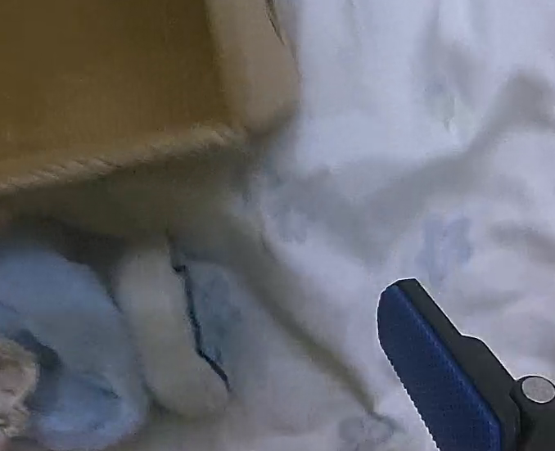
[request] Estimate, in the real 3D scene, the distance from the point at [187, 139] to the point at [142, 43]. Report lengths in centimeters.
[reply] 10.9 centimeters
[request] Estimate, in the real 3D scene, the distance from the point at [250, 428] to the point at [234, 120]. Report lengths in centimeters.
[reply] 12.9 centimeters
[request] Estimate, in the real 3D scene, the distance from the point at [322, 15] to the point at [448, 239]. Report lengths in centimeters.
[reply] 9.0 centimeters
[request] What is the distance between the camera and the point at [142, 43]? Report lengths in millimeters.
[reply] 176 millimeters
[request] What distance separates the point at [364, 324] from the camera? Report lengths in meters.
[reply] 0.164 meters
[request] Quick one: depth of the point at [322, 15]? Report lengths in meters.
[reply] 0.171 meters
